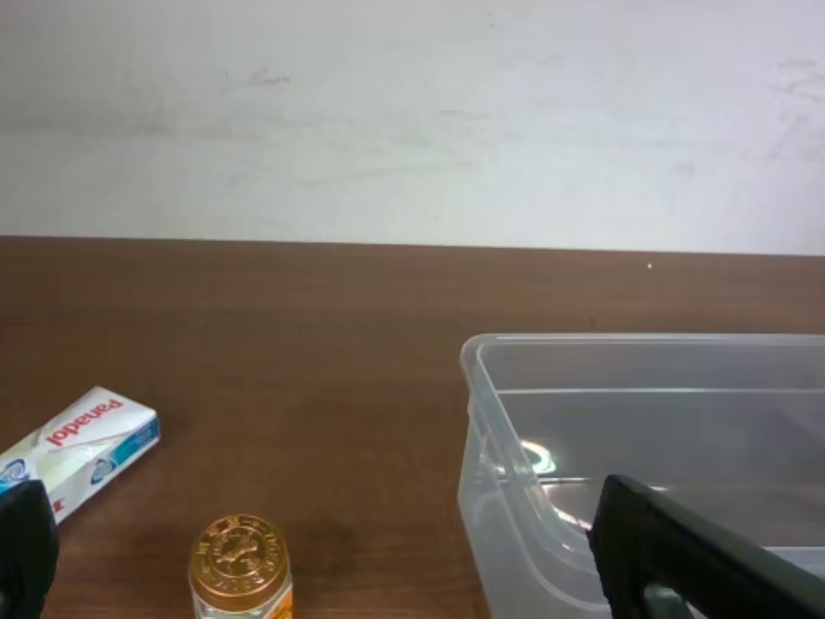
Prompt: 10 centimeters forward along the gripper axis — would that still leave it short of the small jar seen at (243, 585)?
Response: no

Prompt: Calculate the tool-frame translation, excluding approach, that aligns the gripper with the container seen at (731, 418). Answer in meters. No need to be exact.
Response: In gripper coordinates, pointing the fingers straight at the container seen at (731, 418) calls for a shift of 0.23 meters right and 0.12 meters down.

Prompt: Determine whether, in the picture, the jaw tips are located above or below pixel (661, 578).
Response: In the picture, the jaw tips are above pixel (661, 578).

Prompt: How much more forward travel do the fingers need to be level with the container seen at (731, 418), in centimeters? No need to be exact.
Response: Approximately 18 centimeters.

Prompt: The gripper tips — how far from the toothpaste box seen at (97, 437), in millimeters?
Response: My estimate: 255 millimeters.

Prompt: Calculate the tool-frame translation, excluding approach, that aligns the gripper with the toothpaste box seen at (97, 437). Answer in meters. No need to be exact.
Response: The gripper should go 0.13 meters left and 0.13 meters down.

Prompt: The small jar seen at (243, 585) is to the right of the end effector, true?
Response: no

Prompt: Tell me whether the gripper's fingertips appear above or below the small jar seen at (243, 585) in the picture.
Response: The gripper's fingertips appear above the small jar seen at (243, 585) in the picture.

